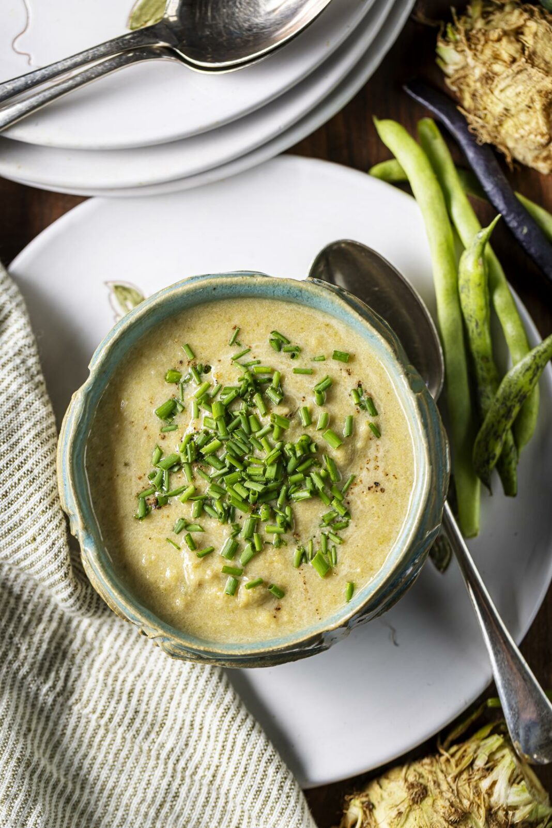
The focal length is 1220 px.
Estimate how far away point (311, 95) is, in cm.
46.6
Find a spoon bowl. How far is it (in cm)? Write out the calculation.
Pixel: (386, 302)
Edges: (332, 243), (443, 380)
Size in the image = √((443 − 332)² + (380 − 243)²) = 176 px
True size ≈ 6.7 cm
Distance from the camera = focal length × true size ÷ size in the image = 1220 × 6.7 ÷ 176 = 46.4 cm
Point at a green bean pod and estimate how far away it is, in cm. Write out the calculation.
Pixel: (444, 315)
Edges: (404, 129), (477, 530)
Size in the image = √((477 − 404)² + (530 − 129)²) = 408 px
True size ≈ 15.5 cm
Distance from the camera = focal length × true size ÷ size in the image = 1220 × 15.5 ÷ 408 = 46.3 cm
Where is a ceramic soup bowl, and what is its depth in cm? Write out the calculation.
Pixel: (405, 540)
Edges: (71, 405), (439, 527)
Size in the image = √((439 − 71)² + (527 − 405)²) = 388 px
True size ≈ 12.6 cm
Distance from the camera = focal length × true size ÷ size in the image = 1220 × 12.6 ÷ 388 = 39.6 cm
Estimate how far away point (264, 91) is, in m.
0.459
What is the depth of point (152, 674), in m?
0.456
